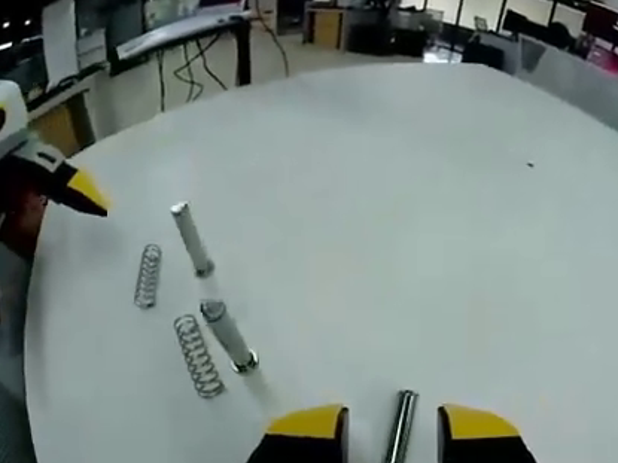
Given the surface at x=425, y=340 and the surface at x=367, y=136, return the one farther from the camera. surface at x=367, y=136
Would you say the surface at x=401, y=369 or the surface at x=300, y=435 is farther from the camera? surface at x=401, y=369
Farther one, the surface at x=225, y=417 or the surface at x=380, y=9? surface at x=380, y=9
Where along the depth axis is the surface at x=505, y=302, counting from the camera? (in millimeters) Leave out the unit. 182
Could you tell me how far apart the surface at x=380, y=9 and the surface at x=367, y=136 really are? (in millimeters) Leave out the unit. 4451
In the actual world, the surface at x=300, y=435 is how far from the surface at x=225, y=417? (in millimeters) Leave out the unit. 84
